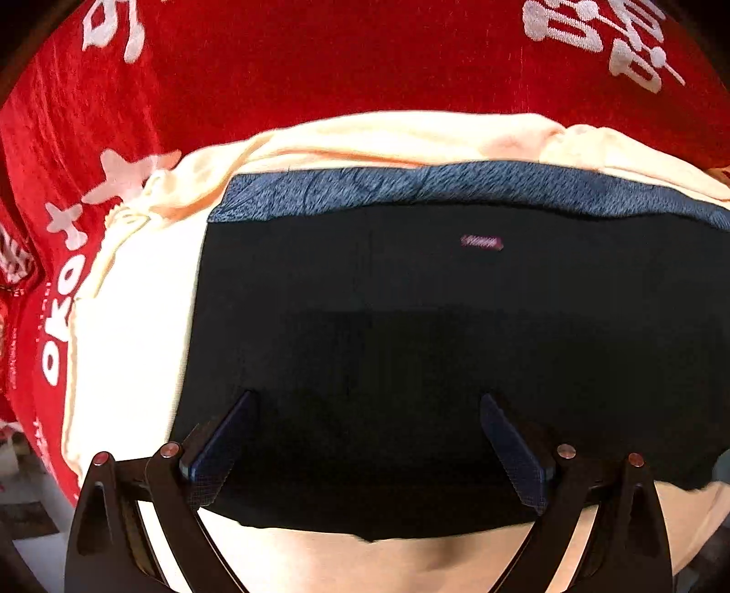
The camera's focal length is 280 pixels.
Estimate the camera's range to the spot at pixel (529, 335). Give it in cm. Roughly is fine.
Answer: ~14 centimeters.
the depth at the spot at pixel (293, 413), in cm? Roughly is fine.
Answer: ~13 centimeters.
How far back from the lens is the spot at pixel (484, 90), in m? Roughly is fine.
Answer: ~0.16 meters.
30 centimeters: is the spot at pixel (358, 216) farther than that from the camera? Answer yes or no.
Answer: No.
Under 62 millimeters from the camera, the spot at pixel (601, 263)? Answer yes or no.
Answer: No.
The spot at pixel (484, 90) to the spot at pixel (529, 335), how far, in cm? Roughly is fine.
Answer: ~19 centimeters.
